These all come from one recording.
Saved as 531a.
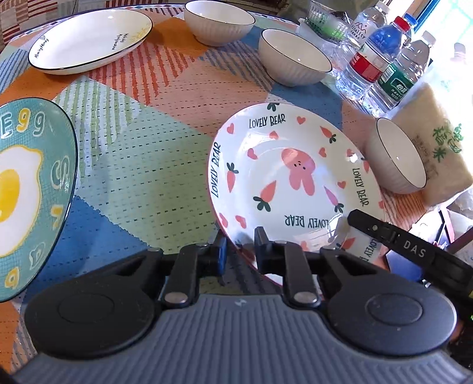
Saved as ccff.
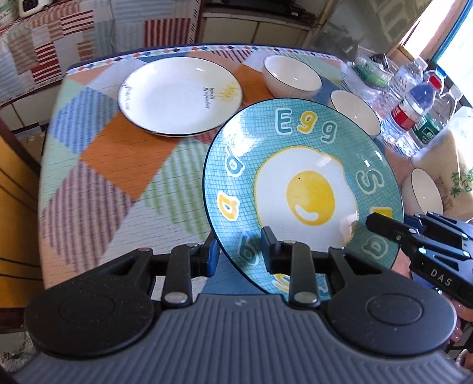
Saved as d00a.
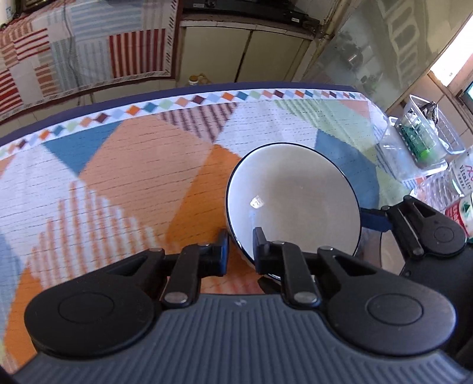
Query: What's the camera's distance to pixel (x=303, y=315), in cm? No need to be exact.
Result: 5 cm
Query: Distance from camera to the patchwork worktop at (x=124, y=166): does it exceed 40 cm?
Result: No
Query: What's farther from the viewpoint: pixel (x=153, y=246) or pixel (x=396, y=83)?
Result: Pixel (x=396, y=83)
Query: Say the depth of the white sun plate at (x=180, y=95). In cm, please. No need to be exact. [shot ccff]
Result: 36 cm
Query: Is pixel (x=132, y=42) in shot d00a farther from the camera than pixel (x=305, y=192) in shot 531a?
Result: Yes
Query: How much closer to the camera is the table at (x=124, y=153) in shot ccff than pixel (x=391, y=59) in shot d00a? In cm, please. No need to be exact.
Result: 30 cm
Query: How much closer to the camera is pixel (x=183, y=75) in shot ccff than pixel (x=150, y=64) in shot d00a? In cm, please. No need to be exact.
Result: 51 cm
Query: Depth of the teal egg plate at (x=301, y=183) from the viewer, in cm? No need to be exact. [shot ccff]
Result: 20 cm
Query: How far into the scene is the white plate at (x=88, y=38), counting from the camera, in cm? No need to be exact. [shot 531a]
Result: 25 cm
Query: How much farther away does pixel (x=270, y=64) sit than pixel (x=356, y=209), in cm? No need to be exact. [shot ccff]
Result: 20 cm
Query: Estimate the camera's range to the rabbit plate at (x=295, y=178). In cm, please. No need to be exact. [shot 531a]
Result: 23 cm
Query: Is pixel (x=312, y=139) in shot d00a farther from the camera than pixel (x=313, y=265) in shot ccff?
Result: Yes
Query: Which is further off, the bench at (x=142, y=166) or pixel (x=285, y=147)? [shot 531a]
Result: Pixel (x=285, y=147)
